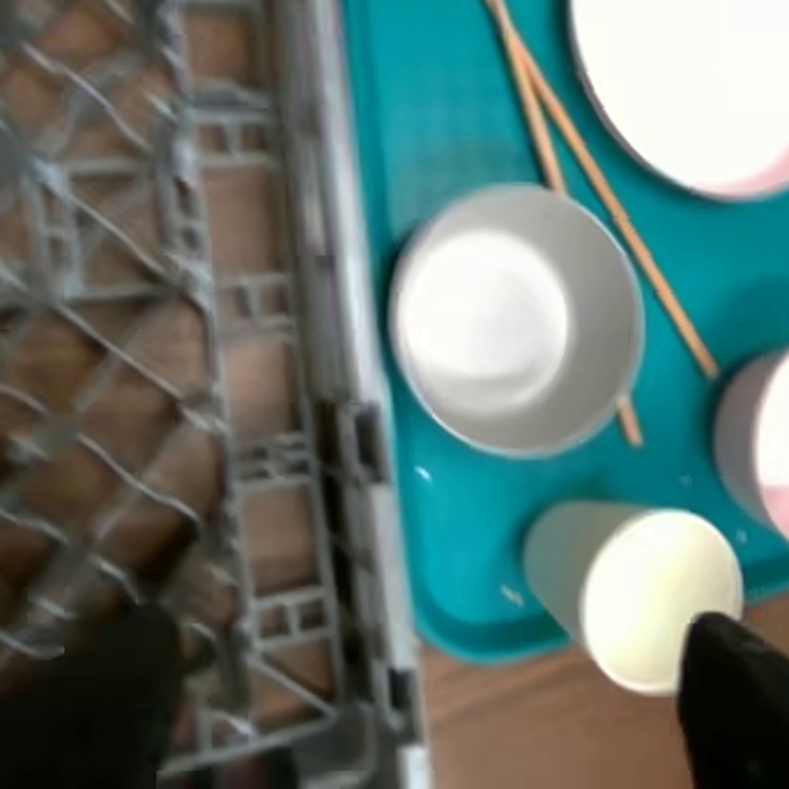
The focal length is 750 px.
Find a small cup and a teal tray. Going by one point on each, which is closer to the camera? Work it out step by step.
Small cup: pixel (629, 567), depth ≈ 31.0 cm
Teal tray: pixel (762, 261), depth ≈ 43.1 cm
Compare the depths: 31.0 < 43.1
Answer: small cup
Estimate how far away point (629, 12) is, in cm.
39.3
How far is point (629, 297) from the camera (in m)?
0.35
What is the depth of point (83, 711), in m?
0.07
